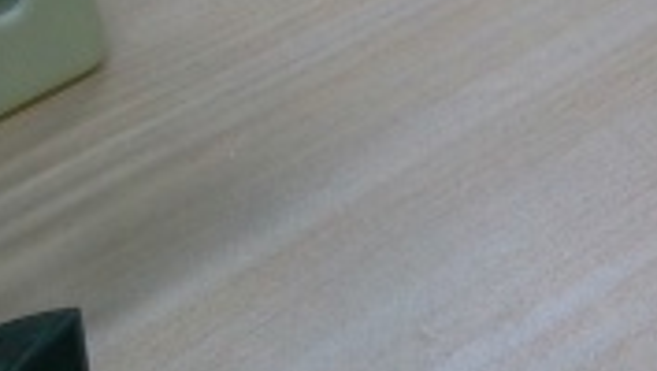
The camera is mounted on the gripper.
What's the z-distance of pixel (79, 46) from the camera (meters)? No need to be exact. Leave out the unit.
0.14
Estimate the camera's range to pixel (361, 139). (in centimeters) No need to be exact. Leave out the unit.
13
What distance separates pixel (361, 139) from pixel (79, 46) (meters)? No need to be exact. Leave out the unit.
0.05
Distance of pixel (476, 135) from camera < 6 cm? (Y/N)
N
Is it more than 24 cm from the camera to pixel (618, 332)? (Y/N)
N
